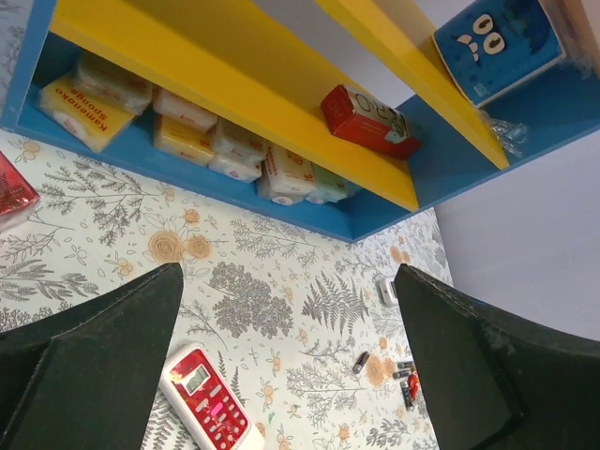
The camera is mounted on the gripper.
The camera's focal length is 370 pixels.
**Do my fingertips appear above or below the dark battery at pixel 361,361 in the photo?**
In the photo, the fingertips are above the dark battery at pixel 361,361.

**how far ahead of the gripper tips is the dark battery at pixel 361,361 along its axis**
Around 0.113 metres to go.

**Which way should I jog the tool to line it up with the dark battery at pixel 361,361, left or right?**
The answer is right.

